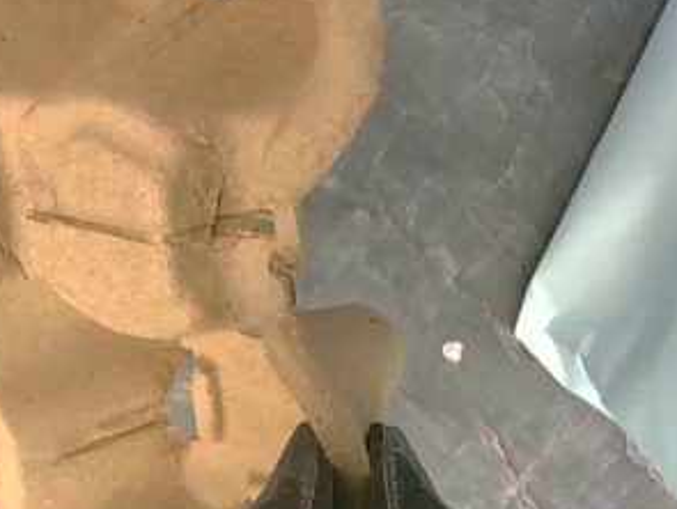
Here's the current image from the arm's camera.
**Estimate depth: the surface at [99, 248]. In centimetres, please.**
The camera is 13.5 cm from the surface at [99, 248].

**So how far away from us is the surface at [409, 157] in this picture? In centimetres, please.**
That's 25.5 cm.

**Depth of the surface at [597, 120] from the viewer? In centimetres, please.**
About 26.1 cm.

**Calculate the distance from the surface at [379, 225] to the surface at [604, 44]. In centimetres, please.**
About 8.1 cm, straight-line.

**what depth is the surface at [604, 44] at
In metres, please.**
It's roughly 0.254 m from the lens.

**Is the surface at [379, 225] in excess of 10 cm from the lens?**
yes

